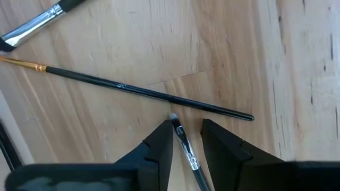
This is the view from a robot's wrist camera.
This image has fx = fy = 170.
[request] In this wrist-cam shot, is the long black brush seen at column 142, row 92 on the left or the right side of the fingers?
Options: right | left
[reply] left
